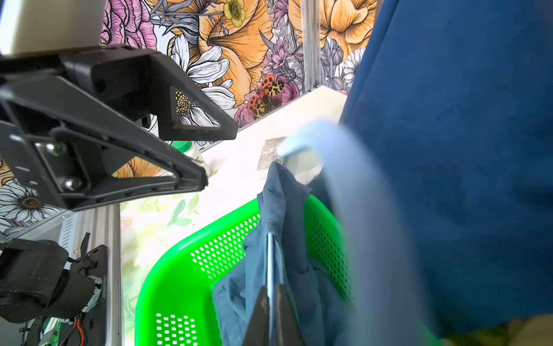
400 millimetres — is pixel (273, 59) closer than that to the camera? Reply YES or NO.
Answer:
NO
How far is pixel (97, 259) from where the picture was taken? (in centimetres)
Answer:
About 39.6 centimetres from the camera.
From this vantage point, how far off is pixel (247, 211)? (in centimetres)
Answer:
It's about 28.1 centimetres away.
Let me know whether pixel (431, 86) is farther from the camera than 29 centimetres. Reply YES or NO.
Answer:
NO
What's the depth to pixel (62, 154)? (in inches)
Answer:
The depth is 3.9 inches.
